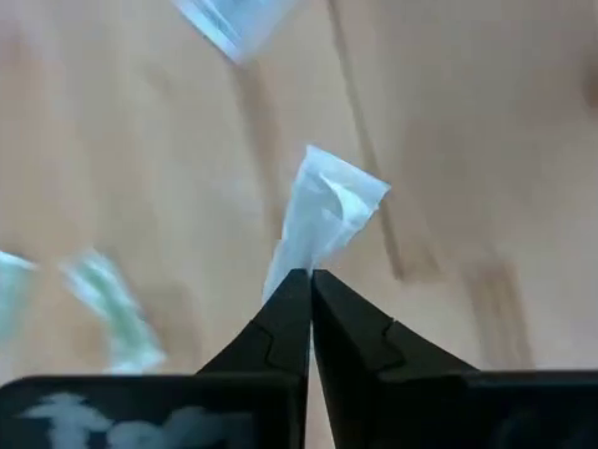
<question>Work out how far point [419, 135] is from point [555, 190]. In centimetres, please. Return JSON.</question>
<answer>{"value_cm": 5.3}</answer>
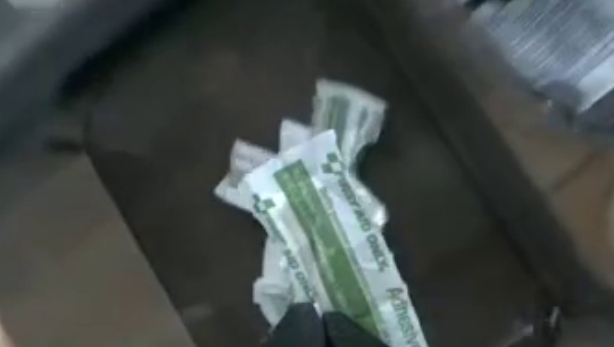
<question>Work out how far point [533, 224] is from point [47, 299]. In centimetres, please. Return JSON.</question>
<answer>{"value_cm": 19.2}</answer>
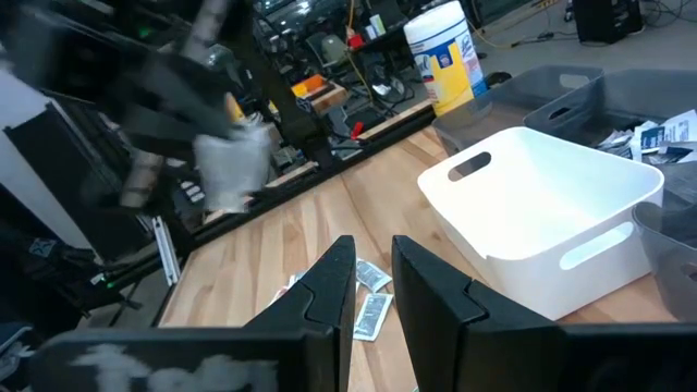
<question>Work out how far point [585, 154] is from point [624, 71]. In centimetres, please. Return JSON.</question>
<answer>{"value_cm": 17.3}</answer>
